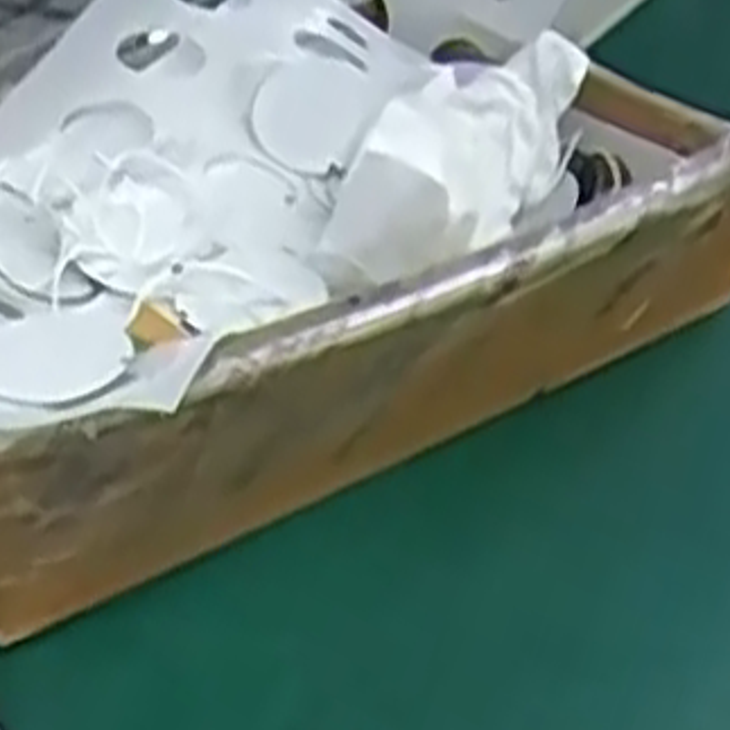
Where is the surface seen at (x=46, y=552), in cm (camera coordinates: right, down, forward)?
(-7.5, 4.4, 35.5)

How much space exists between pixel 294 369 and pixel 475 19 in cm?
23.6

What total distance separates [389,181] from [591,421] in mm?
113

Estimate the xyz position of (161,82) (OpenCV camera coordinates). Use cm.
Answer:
(-6.4, -8.9, 48.5)

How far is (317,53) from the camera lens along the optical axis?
0.542 meters

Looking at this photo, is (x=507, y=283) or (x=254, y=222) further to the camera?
(x=254, y=222)

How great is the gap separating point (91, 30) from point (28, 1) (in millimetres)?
205

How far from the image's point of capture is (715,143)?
0.469 m

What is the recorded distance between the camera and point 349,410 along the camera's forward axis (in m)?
0.396

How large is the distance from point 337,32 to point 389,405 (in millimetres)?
207

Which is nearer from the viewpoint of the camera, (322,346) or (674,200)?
(322,346)

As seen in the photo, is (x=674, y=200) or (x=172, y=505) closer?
(x=172, y=505)

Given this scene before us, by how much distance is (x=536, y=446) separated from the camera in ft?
1.533

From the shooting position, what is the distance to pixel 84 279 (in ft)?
1.349

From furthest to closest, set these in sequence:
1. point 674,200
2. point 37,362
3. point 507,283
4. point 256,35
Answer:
point 256,35 → point 674,200 → point 507,283 → point 37,362

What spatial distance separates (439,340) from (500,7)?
0.640 feet

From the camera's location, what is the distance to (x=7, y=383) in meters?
0.347

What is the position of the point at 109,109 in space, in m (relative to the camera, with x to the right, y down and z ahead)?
(-0.079, -0.078, 0.474)

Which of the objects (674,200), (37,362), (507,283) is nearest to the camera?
(37,362)

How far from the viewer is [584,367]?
18.67 inches

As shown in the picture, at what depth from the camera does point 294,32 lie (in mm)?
547

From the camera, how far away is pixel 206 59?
0.501 m
